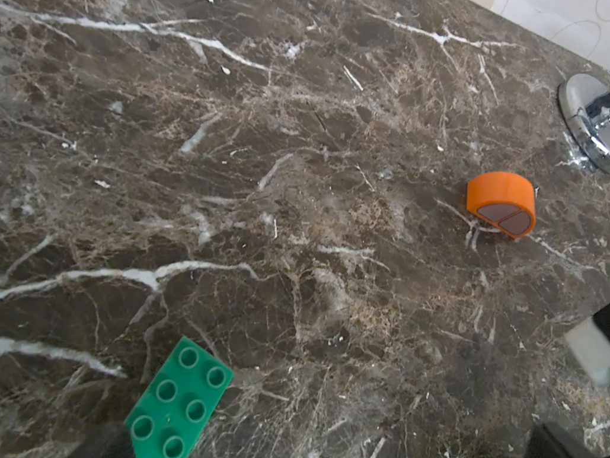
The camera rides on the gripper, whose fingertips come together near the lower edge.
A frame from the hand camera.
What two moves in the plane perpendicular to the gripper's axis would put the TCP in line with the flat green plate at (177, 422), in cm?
7 cm left and 7 cm down
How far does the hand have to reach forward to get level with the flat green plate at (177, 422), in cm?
6 cm
